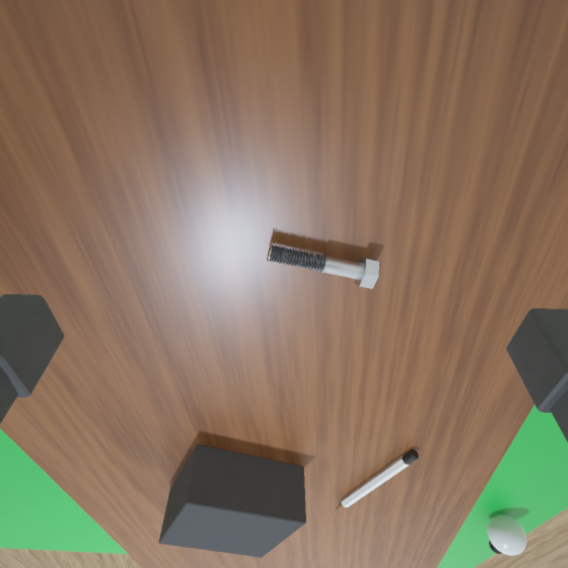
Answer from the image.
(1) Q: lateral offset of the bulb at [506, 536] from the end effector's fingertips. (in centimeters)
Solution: 20.0 cm right
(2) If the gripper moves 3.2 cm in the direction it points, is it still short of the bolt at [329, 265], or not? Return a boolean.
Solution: true
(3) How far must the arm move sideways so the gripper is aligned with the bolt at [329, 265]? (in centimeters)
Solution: 1.8 cm right
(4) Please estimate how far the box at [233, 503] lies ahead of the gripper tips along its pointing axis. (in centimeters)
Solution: 4.0 cm
